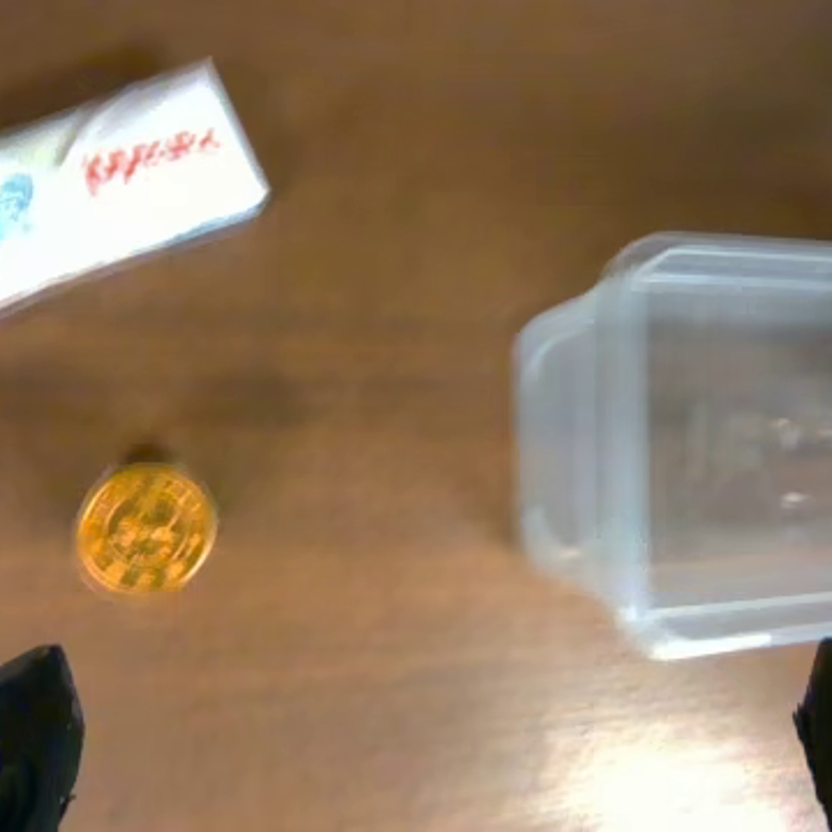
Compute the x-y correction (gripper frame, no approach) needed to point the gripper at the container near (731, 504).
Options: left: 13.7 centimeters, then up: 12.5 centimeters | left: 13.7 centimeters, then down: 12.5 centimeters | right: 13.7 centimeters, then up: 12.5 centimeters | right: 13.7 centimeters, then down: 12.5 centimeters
right: 13.7 centimeters, then down: 12.5 centimeters
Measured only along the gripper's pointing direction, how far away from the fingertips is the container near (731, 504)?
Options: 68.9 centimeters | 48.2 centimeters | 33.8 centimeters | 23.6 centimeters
23.6 centimeters
